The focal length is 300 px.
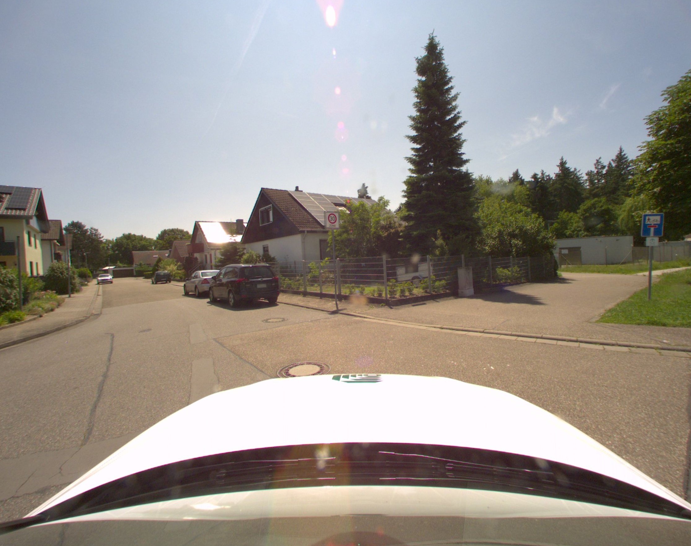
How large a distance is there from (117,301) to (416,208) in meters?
17.6

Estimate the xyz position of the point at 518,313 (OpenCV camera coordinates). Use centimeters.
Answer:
(455, 104, 787)

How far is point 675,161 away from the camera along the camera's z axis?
38.0ft

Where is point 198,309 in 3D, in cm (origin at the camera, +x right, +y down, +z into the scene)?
(-562, 134, 1169)

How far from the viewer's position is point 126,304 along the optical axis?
15.4m

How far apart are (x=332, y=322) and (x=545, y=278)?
17.0 meters

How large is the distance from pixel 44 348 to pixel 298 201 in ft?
58.9

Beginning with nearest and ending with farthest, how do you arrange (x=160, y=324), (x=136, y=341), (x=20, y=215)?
1. (x=136, y=341)
2. (x=160, y=324)
3. (x=20, y=215)

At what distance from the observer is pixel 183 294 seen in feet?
63.6

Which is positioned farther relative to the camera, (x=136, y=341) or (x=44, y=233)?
(x=44, y=233)

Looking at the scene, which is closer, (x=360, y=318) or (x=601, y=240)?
(x=360, y=318)

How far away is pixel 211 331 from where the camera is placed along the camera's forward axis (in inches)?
291

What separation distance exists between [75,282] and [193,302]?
60.8ft

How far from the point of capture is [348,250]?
1922cm

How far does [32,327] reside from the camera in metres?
9.30

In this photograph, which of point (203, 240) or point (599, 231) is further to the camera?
point (599, 231)

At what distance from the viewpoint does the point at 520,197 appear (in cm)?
7584

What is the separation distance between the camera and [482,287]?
534 inches

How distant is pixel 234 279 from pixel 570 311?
35.3 feet

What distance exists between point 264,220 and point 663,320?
75.6ft

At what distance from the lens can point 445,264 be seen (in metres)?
13.3

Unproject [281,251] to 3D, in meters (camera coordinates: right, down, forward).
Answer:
(-4.61, -1.60, 21.91)

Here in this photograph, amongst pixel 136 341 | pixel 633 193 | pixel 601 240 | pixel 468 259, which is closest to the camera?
pixel 136 341
